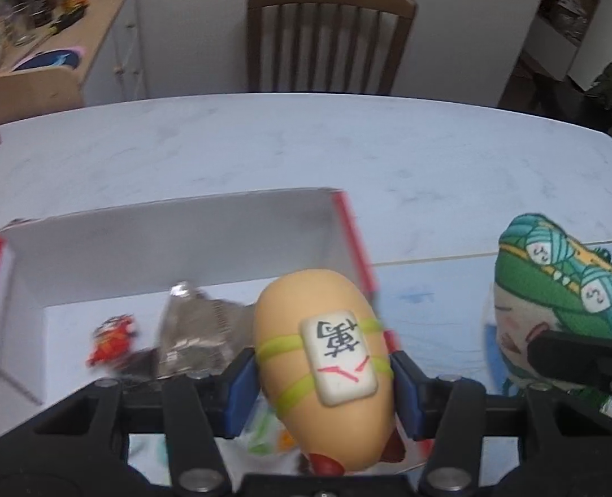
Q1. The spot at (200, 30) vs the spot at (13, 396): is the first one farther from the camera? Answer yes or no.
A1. Yes.

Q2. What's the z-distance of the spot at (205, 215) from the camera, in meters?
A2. 0.312 m.

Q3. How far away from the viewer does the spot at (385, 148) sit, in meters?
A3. 0.529 m.

